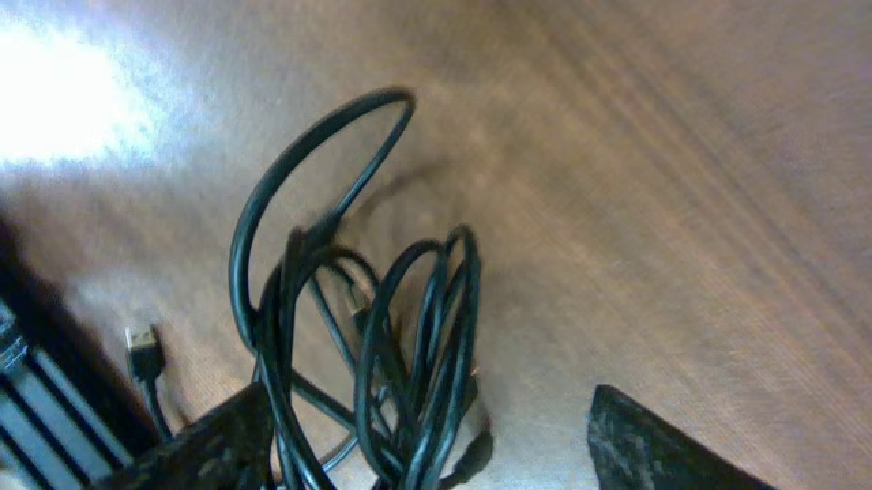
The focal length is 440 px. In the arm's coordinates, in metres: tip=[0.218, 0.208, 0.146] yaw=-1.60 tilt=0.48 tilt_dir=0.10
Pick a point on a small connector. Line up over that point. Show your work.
Small connector: at (146, 361)
Going straight down, the gripper lands at: (451, 321)
Offset right in the picture ≈ -0.182 m
Offset up in the picture ≈ -0.028 m
Picture right, in the arm's axes = (cos(yaw), sin(yaw)) = (cos(-1.60), sin(-1.60)) = (-0.029, -1.000)
Picture up, in the arm's axes = (-sin(yaw), cos(yaw)) = (1.000, -0.029)
Move = offset right · picture right + offset up · picture up = -0.182 · (-0.029, -1.000) + (-0.028) · (1.000, -0.029) = (-0.023, 0.183) m
Goal = tip + move = (0.218, 0.208) + (-0.023, 0.183) = (0.195, 0.391) m
Distance to move = √((-0.023)² + 0.183²) = 0.184 m
Already lined up (within 0.02 m)? 0.184 ≥ 0.02, so no
